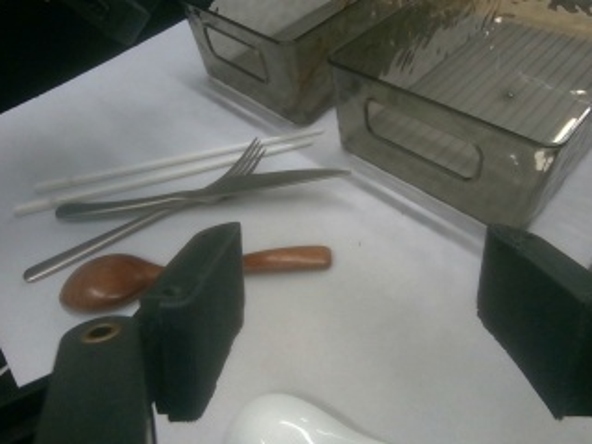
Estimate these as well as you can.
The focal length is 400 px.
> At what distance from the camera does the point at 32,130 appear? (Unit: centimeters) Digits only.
41.3
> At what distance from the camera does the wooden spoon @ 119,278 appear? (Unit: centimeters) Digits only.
26.3
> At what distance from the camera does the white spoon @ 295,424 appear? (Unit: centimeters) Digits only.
19.3
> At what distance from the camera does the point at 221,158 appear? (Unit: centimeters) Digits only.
33.8
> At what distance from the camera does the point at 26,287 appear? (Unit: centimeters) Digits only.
29.0
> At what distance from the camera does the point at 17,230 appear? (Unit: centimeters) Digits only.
32.8
